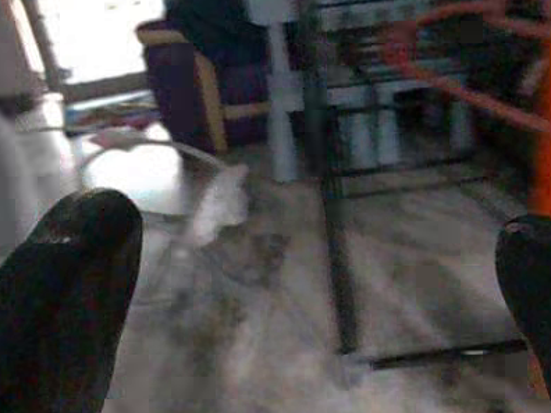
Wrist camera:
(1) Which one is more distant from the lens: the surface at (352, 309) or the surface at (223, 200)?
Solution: the surface at (223, 200)
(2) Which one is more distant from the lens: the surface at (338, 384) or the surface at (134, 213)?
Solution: the surface at (338, 384)
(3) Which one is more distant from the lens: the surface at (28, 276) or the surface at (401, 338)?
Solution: the surface at (401, 338)
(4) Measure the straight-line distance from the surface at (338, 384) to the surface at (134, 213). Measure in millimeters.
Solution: 1005 mm
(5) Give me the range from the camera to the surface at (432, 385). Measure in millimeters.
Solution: 1010 mm
